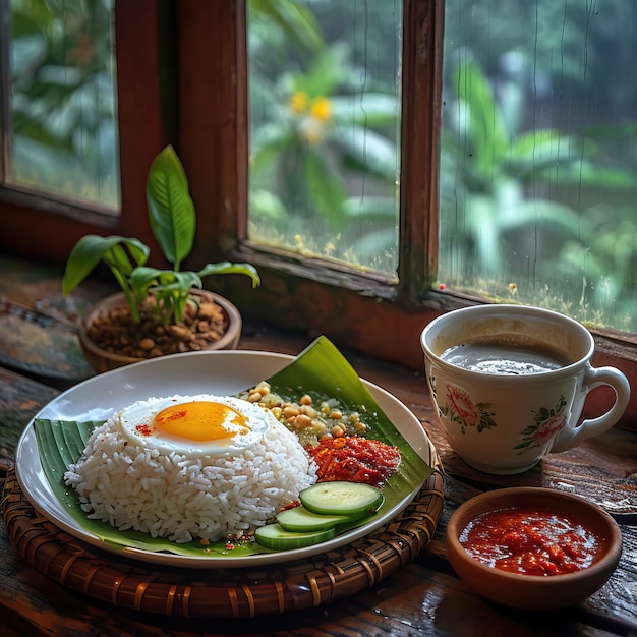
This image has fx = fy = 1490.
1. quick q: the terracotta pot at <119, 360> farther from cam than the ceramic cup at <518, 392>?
Yes
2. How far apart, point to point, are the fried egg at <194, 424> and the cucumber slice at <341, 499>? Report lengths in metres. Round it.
0.10
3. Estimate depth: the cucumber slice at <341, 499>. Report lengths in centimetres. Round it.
84
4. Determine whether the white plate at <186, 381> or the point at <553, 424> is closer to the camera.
point at <553, 424>
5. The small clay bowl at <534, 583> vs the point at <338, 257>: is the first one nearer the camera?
Yes
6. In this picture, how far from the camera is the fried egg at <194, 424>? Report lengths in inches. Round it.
34
